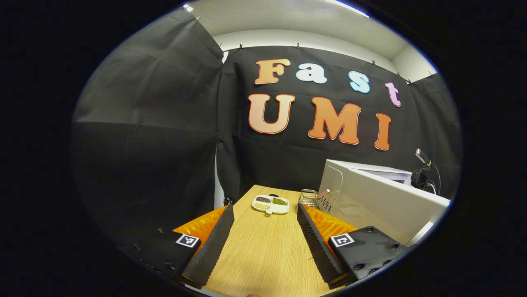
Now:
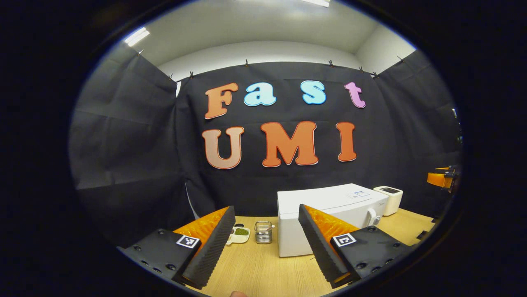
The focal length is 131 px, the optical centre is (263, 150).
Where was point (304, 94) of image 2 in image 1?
[352, 81]
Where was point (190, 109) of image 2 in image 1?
[237, 75]
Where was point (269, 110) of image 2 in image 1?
[320, 87]
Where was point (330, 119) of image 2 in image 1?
[372, 108]
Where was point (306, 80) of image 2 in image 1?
[353, 71]
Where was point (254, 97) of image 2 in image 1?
[306, 74]
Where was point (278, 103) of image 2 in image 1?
[329, 83]
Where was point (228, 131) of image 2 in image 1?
[278, 97]
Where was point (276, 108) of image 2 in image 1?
[326, 87]
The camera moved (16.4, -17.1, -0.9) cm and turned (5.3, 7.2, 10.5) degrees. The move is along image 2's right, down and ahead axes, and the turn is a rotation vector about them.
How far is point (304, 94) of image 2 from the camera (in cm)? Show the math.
Same point in image 1: (352, 81)
Lens distortion: too large to triangulate
Depth ≈ 81.5 cm
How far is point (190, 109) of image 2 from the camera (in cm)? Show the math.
Same point in image 1: (237, 75)
Lens distortion: too large to triangulate
Depth ≈ 91.1 cm
